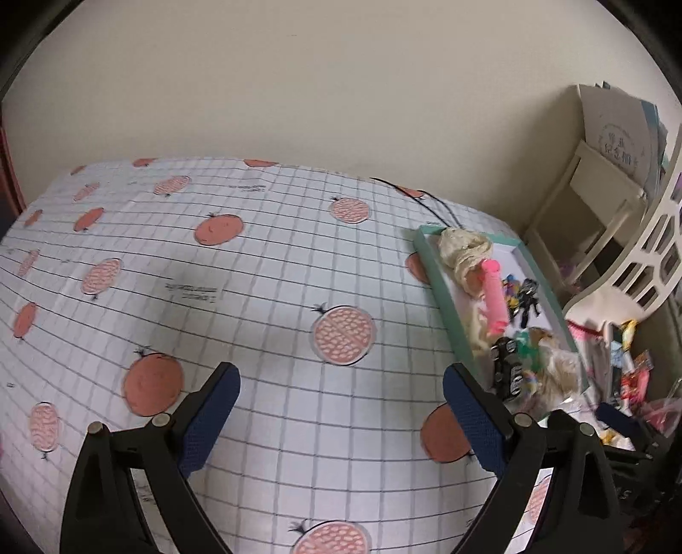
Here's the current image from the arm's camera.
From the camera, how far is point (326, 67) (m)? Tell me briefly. Approximately 0.327 metres.
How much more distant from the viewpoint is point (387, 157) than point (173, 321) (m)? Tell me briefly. Just about 0.238 metres.
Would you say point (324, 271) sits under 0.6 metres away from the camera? yes
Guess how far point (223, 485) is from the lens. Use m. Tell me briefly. It's 0.153 metres away.
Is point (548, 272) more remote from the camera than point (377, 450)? yes
